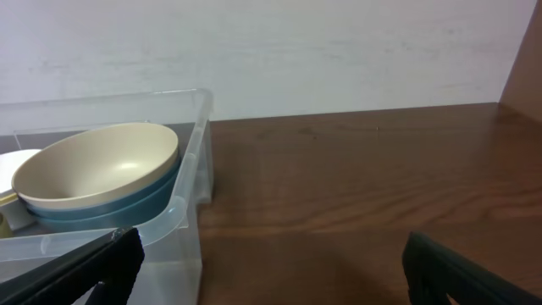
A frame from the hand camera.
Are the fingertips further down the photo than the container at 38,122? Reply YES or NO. YES.
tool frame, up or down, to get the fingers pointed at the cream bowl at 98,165 You'd move down.
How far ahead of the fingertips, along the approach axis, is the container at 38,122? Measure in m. Estimated 0.293 metres.
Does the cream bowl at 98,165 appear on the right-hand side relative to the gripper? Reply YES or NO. NO.
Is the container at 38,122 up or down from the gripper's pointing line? Move the gripper down.
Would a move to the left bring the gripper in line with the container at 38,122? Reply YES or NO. YES.
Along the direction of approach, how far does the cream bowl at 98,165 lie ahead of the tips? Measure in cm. 24.3 centimetres ahead.
